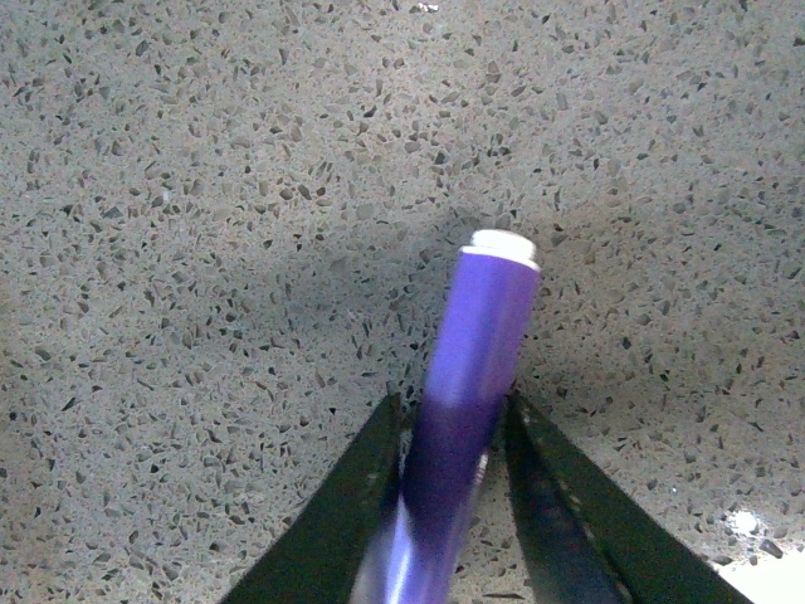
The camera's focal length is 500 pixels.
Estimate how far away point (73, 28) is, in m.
0.107
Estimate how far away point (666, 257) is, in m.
0.101
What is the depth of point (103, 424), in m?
0.105
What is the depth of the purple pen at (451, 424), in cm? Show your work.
Real span ≈ 1.4 cm
Opposite edges: (419, 414), (490, 436)
Span in the image = √((490 − 419)² + (436 − 414)²) = 74 px
Distance from the camera = focal length × real span / span in the image = 500 × 1.4 / 74 = 9.5 cm
